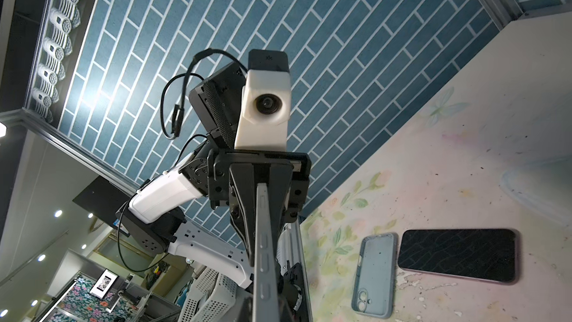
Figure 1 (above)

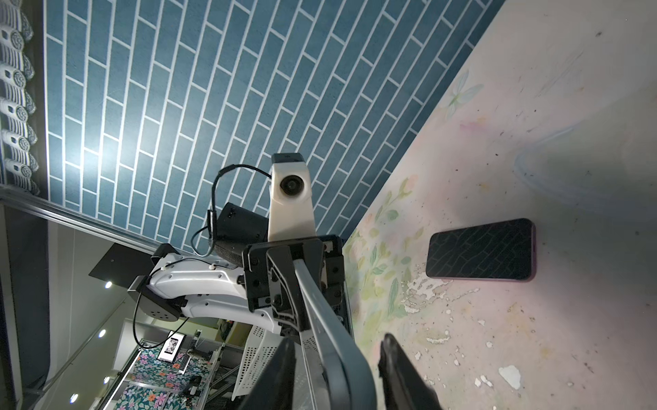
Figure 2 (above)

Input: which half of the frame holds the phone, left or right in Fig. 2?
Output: Right.
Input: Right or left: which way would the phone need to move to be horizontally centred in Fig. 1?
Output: Left.
